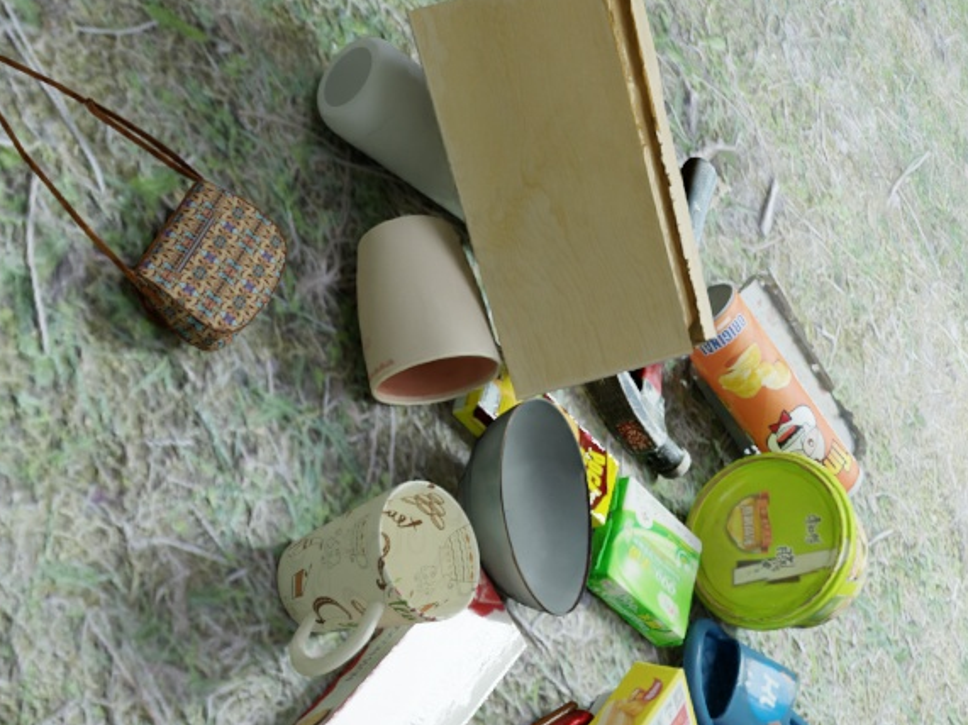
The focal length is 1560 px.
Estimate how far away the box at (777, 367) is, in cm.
141.0
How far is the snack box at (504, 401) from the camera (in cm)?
112.2
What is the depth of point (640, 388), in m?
1.287
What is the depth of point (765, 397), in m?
1.269
